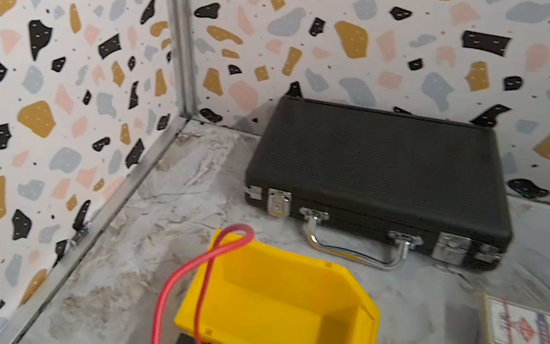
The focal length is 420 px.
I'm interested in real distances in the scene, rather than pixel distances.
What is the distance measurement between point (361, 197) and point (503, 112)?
25.5cm

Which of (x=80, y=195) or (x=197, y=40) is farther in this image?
(x=197, y=40)

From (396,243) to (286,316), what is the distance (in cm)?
16.7

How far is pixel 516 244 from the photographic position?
0.62 metres

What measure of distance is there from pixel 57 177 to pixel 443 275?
489 mm

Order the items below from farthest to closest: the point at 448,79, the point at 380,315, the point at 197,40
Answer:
1. the point at 197,40
2. the point at 448,79
3. the point at 380,315

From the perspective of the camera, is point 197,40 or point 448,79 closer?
point 448,79

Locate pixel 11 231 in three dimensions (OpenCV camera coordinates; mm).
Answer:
(-319, 71, 461)

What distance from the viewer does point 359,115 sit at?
0.69 metres

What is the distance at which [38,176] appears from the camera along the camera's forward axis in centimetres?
48.6

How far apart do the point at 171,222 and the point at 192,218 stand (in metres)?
0.03

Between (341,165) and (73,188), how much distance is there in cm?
37.0

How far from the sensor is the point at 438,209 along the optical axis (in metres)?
0.56

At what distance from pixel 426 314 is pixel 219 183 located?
297mm

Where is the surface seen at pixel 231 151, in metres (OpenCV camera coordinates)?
(-0.076, -0.033, 0.718)

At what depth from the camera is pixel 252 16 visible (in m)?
0.68

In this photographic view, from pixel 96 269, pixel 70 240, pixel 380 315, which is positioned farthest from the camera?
pixel 70 240

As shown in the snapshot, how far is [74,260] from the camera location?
53.8cm

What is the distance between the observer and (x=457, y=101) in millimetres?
690

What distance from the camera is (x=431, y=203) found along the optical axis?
22.37 inches

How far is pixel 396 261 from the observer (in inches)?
22.64

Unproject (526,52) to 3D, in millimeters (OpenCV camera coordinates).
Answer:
(299, -145, 628)

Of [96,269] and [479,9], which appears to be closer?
[96,269]
